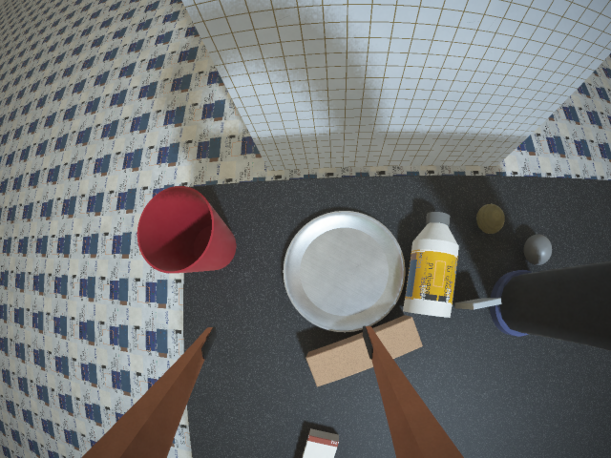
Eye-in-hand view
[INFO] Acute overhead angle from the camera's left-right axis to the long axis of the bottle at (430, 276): 80 degrees
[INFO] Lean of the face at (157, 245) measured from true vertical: 7 degrees
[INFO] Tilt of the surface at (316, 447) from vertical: 90 degrees
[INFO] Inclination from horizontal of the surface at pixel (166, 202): 83 degrees
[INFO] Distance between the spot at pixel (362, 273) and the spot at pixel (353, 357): 10.7 centimetres
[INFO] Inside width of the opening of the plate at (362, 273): 14.8 centimetres
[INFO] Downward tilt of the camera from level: 77 degrees
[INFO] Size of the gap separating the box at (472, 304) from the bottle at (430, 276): 1.6 centimetres
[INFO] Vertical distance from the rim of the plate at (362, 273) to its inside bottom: 0.9 centimetres
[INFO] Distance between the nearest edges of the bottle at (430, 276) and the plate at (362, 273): 0.5 centimetres
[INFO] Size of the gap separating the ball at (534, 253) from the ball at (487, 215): 4.6 centimetres
